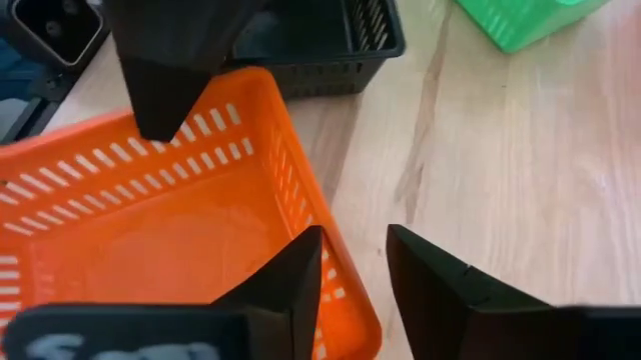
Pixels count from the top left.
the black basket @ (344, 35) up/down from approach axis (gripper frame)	up by 3 inches
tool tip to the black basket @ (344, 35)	7 inches
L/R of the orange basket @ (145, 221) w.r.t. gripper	left
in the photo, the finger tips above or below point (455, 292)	above
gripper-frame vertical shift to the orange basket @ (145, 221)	down by 1 inch
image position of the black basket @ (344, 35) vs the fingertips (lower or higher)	higher
